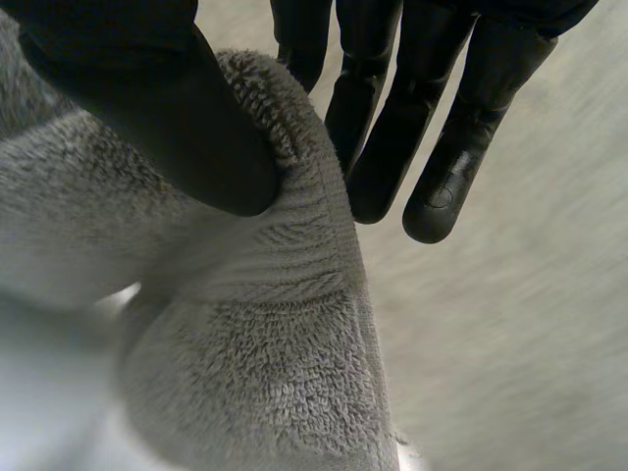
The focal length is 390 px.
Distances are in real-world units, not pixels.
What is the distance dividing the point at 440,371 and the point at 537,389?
0.156 meters

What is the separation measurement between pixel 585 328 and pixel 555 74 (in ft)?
1.329

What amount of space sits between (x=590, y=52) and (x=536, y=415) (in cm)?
58.7

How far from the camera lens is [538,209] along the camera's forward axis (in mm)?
617

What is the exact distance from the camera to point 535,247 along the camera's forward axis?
24.52 inches

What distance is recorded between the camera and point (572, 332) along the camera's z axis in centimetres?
61.8

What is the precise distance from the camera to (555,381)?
0.631m

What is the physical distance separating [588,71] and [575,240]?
10.29 inches

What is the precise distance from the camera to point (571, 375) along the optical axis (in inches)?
24.56

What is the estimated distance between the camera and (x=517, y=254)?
0.630 metres

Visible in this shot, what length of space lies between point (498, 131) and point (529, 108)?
0.186ft

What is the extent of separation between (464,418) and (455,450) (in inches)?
2.49

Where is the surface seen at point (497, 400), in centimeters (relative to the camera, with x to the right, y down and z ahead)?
(32.1, 28.8, 65.6)

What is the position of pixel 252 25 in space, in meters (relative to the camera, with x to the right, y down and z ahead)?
(-0.107, -0.383, 0.709)

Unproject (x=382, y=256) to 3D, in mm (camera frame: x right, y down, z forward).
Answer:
(126, 43, 685)

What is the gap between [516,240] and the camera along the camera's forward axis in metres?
0.629

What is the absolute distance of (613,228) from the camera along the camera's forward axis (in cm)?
59.2

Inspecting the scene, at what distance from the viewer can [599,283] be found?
0.603 metres
